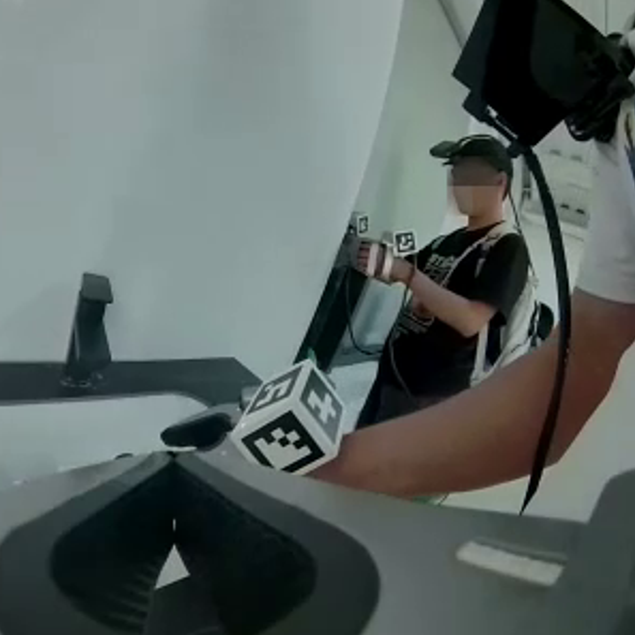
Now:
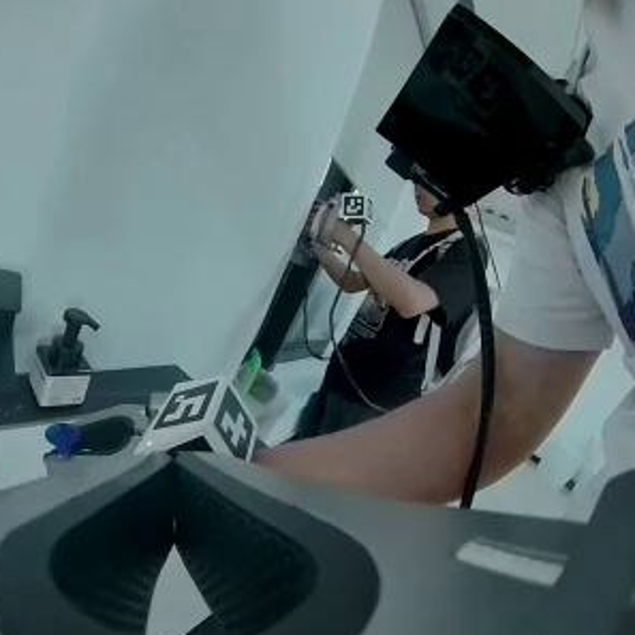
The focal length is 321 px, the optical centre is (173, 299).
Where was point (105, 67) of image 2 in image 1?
[166, 112]
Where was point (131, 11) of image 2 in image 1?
[181, 64]
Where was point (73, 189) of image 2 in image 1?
[147, 210]
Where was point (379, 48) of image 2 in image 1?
[412, 48]
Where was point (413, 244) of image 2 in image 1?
[457, 239]
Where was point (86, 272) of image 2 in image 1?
[159, 276]
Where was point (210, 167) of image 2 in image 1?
[257, 184]
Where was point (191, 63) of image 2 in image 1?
[233, 99]
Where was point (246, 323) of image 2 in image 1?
[299, 321]
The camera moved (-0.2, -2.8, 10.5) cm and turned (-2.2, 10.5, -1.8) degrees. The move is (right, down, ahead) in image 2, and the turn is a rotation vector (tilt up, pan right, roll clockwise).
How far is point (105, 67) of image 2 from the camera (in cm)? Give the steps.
In image 1: (166, 112)
Lens distortion: too large to triangulate
Depth by eye ~ 35.5 cm
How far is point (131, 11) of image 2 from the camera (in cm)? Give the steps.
In image 1: (181, 64)
Lens distortion: too large to triangulate
Depth by eye ~ 33.4 cm
